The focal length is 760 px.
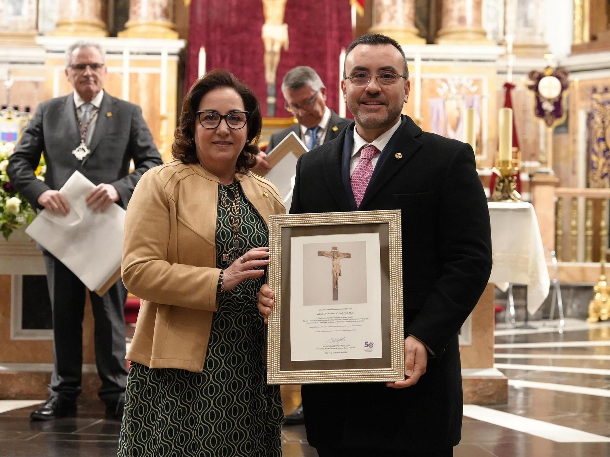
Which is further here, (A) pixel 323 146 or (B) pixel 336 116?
(B) pixel 336 116

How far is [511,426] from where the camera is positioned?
3.98 m

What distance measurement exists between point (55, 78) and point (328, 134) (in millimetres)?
8138

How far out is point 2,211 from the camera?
4.50 m

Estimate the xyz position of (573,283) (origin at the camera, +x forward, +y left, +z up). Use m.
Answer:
(9.26, -3.29, -0.68)

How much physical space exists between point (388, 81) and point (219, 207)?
62 cm

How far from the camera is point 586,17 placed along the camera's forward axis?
40.9ft

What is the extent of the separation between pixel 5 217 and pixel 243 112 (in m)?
2.77

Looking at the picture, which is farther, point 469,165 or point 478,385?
point 478,385

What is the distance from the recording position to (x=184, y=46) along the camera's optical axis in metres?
11.4

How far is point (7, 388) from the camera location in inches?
181

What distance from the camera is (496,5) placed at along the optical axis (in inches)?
499

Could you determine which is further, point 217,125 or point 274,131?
point 274,131

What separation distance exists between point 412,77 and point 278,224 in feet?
31.1

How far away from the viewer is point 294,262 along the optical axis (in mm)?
1924

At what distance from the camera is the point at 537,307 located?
471 cm

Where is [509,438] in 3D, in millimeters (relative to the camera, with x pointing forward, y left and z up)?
(3701, -1002, -1030)

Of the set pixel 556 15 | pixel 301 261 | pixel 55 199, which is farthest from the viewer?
pixel 556 15

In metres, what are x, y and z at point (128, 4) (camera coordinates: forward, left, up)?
(12.49, 2.90, 3.70)

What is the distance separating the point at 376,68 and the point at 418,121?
23.3ft

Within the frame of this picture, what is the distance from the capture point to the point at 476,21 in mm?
11637

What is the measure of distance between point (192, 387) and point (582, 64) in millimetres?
11623

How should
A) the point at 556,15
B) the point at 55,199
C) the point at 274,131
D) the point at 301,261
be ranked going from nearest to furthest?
1. the point at 301,261
2. the point at 55,199
3. the point at 274,131
4. the point at 556,15
